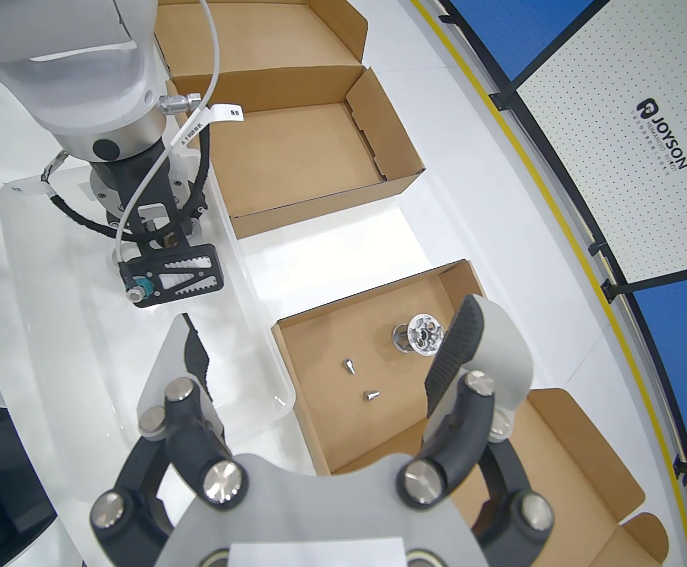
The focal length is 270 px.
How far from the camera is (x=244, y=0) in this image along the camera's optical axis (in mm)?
435

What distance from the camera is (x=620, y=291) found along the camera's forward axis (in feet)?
5.78

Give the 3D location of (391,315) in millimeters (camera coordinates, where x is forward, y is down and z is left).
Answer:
(422, 54, -71)

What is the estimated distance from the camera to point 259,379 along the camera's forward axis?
0.33 m

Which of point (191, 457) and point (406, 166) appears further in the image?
point (406, 166)

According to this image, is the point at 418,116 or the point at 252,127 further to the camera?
the point at 418,116

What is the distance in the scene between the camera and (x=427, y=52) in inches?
64.22

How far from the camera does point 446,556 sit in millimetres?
48

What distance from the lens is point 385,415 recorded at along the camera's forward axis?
380 millimetres

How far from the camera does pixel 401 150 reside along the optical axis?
44.8cm

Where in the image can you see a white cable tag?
(223, 112)

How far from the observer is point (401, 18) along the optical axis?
1625 millimetres

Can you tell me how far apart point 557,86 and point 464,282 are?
6.203 ft

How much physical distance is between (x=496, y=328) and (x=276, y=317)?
1.023 feet

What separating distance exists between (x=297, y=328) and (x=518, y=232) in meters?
1.62

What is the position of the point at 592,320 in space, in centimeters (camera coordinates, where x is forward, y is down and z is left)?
(161.4, 23.4, -152.4)

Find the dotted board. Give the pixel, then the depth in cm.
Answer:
(614, 176), 150.2 cm

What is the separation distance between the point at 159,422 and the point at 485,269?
4.991ft

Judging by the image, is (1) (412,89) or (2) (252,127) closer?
(2) (252,127)
